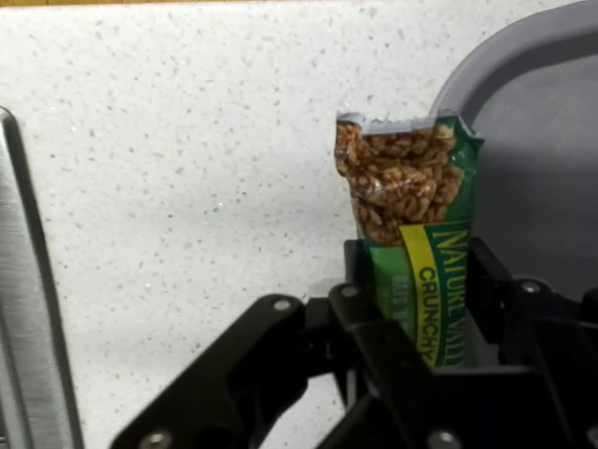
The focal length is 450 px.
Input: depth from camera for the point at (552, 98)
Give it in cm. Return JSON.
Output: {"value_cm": 18.3}
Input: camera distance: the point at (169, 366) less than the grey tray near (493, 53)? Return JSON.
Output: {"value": false}
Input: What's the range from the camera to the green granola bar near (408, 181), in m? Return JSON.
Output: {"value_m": 0.143}
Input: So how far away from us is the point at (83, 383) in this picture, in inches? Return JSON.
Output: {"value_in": 10.4}
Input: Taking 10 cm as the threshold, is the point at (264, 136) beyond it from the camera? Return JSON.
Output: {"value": true}
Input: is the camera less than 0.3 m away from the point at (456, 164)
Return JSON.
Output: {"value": true}
